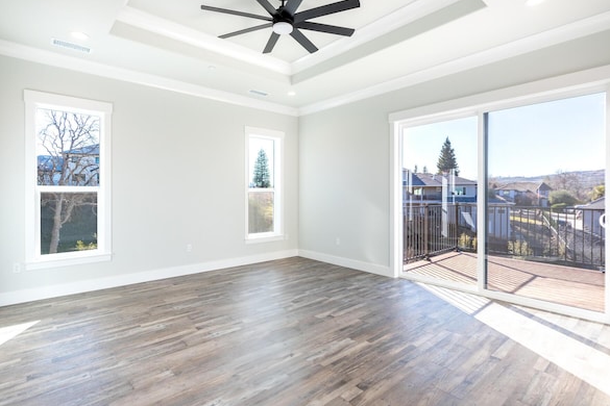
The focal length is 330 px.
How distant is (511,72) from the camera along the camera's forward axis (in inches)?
143

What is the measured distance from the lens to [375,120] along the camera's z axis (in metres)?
5.03

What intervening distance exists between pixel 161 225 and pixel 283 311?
2.38 meters

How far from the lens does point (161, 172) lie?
4681 millimetres

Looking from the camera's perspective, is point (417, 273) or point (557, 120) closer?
point (557, 120)

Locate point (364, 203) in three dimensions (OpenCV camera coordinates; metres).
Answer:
(0.95, 0.01, 5.26)

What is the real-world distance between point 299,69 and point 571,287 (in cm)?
422

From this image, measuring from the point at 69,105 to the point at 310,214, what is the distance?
402 centimetres

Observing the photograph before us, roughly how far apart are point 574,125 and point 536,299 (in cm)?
187

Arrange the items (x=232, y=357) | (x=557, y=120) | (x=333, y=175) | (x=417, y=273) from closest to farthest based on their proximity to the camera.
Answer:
(x=232, y=357), (x=557, y=120), (x=417, y=273), (x=333, y=175)

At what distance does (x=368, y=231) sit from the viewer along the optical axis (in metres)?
5.21

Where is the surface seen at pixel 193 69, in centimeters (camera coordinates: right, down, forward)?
(-148, -178, 426)

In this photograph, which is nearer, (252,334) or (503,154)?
(252,334)

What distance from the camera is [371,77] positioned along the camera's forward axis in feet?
15.0

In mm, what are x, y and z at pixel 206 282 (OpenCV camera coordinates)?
(-1365, 1106, 4539)

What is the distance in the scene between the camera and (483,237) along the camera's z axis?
13.1ft

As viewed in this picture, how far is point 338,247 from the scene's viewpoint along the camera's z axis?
5.69 meters

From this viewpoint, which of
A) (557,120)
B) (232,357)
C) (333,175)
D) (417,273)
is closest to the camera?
(232,357)

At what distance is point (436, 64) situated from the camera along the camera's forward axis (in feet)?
13.4

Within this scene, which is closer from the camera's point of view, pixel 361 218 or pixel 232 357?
pixel 232 357

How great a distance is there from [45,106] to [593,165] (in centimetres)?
602

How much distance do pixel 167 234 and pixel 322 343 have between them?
3040 millimetres

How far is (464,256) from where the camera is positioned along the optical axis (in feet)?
13.9
